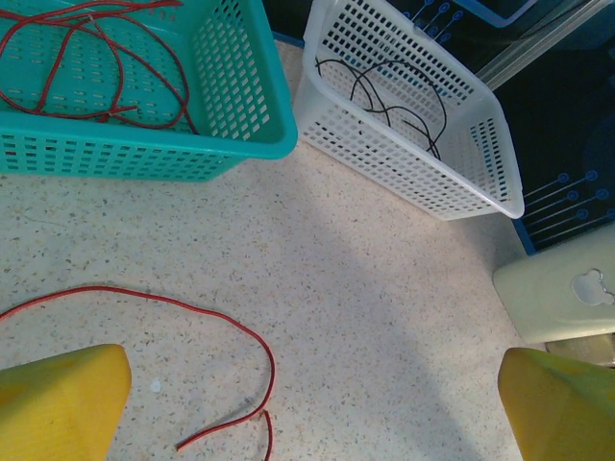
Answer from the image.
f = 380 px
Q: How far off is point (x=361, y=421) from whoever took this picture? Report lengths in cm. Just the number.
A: 34.9
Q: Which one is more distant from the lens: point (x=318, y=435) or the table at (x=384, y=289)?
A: table at (x=384, y=289)
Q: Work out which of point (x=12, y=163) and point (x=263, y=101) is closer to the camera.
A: point (x=12, y=163)
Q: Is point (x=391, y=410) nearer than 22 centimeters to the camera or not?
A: no
